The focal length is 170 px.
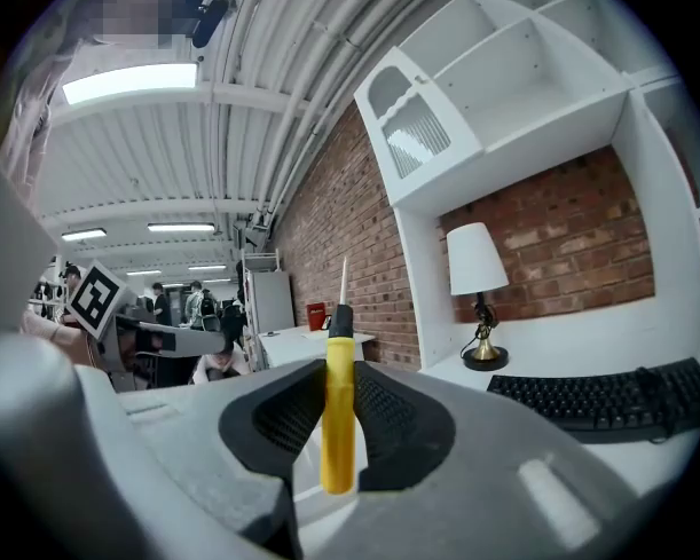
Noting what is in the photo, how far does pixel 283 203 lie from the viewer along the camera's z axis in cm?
243.3

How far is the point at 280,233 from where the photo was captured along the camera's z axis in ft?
9.15

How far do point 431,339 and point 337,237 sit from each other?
1070 millimetres

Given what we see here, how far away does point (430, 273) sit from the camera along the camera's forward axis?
21.71 inches

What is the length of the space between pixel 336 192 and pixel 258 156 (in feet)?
4.56

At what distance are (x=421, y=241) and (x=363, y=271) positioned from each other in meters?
0.60

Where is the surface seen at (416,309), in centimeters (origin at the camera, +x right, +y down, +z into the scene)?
(19.3, 8.7, 48.5)

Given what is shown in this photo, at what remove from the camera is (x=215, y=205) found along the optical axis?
7.156 feet

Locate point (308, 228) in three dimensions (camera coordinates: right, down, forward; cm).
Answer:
(-44.7, -56.3, 180.7)

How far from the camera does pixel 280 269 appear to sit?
2.75 metres

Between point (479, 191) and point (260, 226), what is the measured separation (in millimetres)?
3148

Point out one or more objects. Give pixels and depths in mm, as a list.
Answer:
- screwdriver (337, 428): 92 mm

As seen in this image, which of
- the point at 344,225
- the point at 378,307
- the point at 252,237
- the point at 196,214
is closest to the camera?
the point at 378,307

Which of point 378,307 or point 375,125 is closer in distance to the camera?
point 375,125

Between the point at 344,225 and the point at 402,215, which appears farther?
the point at 344,225

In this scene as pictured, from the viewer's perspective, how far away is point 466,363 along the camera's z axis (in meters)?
0.41

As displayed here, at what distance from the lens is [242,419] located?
0.04 meters

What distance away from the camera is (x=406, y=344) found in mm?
890
